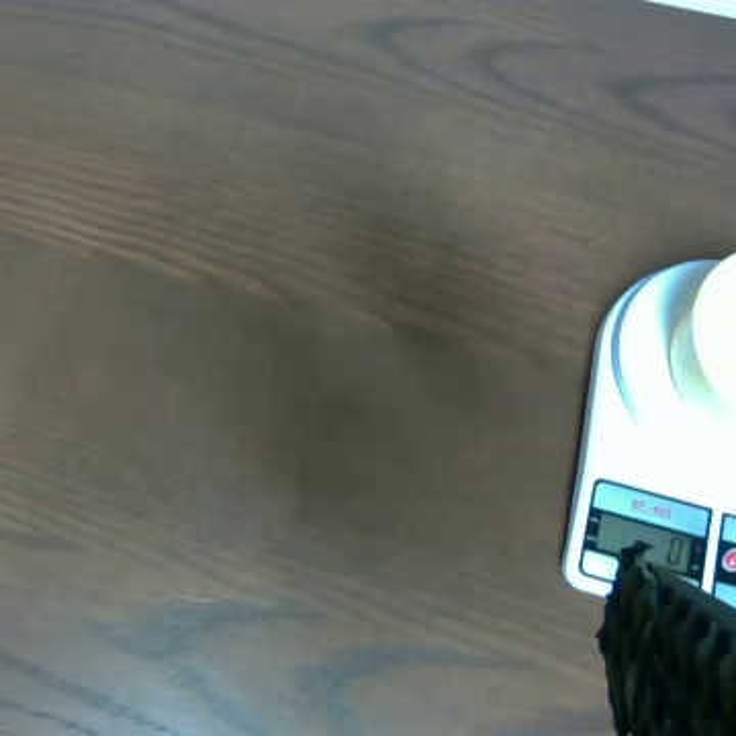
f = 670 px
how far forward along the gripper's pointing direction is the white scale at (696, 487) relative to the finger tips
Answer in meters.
0.238 m
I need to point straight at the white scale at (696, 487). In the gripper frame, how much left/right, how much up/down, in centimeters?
22.6 cm to the right; 15.5 cm down
